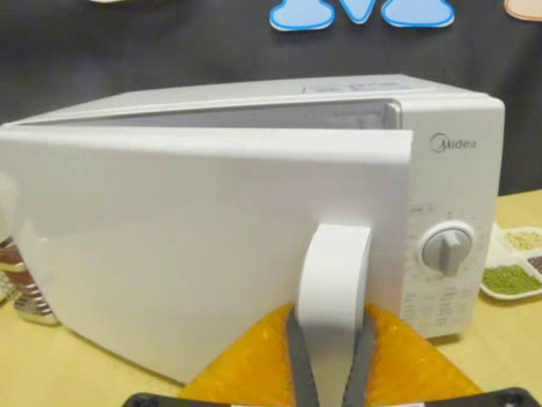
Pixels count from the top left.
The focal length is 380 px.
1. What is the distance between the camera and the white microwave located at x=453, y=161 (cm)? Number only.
23.9
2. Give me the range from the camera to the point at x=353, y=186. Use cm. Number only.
13.3
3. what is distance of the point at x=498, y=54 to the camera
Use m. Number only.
0.588
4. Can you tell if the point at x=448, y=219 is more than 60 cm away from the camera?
No
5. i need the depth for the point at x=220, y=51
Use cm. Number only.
60.6
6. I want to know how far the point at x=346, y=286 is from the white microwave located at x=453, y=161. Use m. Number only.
0.170
